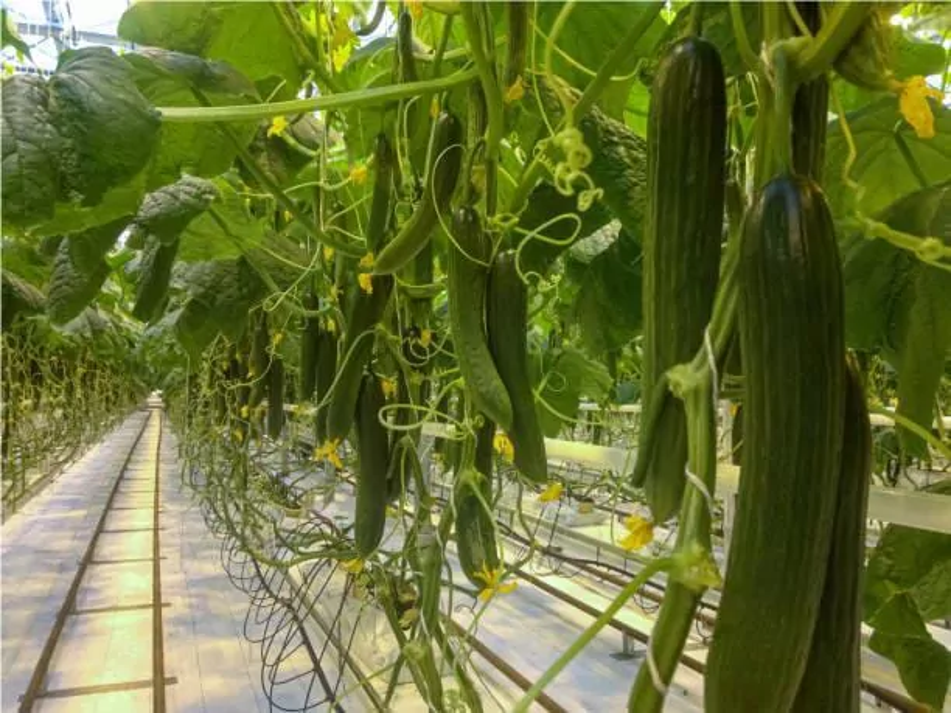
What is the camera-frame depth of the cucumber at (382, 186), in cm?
90.7
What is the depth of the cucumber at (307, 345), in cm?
130.0
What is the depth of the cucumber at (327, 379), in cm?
126.7
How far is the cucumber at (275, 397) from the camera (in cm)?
192.4
